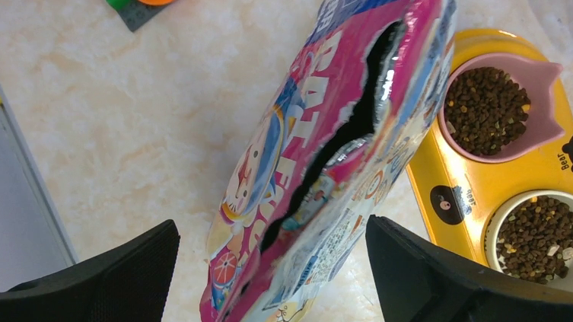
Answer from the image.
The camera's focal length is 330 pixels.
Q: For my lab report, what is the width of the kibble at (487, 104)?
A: Approximately 10.5 cm.
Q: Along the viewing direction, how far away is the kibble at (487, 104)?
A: Approximately 38.8 cm.
